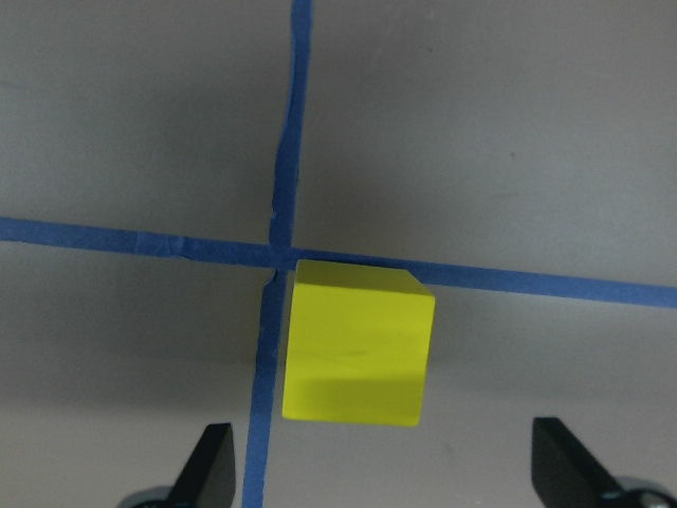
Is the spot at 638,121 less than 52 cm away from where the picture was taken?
yes
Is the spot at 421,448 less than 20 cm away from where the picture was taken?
no
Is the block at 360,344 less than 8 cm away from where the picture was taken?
no
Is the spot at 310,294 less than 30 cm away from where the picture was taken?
yes
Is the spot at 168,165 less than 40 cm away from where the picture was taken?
yes
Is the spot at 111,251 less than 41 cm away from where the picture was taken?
yes
